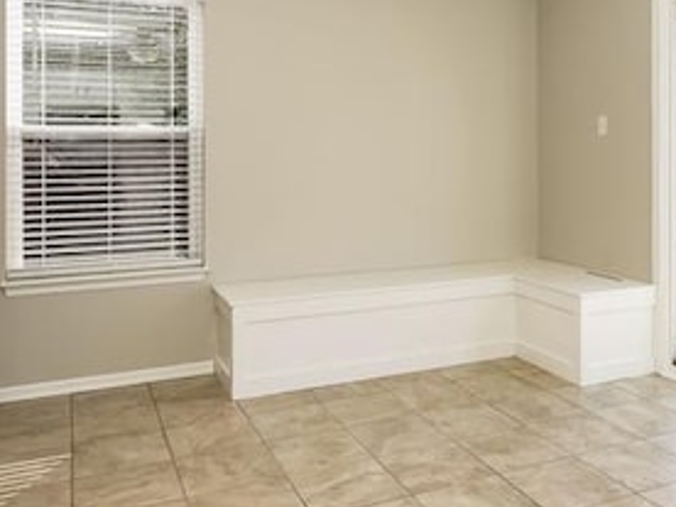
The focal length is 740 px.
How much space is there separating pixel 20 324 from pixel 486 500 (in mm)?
2577

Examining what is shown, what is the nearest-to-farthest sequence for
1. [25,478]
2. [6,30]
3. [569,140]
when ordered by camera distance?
[25,478] → [6,30] → [569,140]

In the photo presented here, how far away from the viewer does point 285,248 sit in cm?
447

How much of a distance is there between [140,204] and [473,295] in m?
1.95

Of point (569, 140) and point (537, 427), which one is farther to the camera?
point (569, 140)

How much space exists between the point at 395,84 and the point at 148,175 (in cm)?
156

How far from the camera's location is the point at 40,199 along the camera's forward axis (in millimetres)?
4060

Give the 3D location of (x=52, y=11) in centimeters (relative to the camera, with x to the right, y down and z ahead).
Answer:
(-145, -127, 394)

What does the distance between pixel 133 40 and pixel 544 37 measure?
264 centimetres

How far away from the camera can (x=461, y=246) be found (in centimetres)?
489

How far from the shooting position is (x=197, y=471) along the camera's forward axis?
10.4ft

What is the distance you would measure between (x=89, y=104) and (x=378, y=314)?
1905 millimetres

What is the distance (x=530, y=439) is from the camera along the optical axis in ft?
10.7

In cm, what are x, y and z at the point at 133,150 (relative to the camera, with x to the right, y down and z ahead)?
(-108, -58, 417)

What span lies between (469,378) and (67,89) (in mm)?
2634

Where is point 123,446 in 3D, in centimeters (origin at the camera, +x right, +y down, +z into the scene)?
(-88, 80, 346)

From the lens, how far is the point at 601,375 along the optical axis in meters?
3.95

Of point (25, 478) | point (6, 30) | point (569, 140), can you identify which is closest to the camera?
point (25, 478)

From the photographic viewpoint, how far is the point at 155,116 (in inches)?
164

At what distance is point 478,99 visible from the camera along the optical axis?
15.8ft

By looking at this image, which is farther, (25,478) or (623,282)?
(623,282)

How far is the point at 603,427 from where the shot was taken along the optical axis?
132 inches
